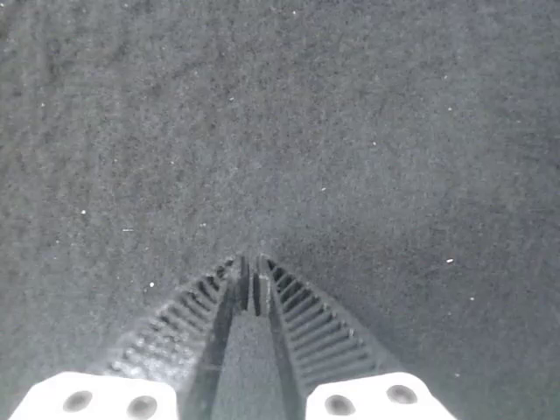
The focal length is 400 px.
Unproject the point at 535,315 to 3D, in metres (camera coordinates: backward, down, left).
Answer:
(-0.128, 0.036, -0.084)

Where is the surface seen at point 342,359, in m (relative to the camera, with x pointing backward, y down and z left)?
(-0.087, 0.033, -0.015)

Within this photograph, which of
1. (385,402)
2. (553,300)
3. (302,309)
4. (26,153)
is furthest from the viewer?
(26,153)

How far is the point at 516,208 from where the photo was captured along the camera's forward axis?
132 mm

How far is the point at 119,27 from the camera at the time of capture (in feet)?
0.493

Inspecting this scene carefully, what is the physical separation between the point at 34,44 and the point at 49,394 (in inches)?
5.40

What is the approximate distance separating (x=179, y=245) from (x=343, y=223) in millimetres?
59

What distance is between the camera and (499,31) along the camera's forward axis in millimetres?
134

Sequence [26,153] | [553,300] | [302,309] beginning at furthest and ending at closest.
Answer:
[26,153], [553,300], [302,309]

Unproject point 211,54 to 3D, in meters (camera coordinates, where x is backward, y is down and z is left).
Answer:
(-0.145, -0.055, 0.023)

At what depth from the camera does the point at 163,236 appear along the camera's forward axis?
0.144 meters

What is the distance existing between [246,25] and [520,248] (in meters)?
0.121

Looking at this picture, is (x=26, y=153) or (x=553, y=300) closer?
(x=553, y=300)

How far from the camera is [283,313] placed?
10.3 centimetres

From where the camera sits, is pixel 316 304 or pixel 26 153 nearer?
pixel 316 304

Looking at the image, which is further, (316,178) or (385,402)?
(316,178)

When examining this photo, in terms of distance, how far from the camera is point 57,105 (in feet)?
0.497

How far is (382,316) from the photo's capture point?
13.4 cm

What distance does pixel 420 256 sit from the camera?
134 millimetres

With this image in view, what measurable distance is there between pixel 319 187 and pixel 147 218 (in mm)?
64

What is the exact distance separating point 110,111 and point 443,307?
0.137m

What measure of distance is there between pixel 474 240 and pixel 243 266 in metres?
0.077

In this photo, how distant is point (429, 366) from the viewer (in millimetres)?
131
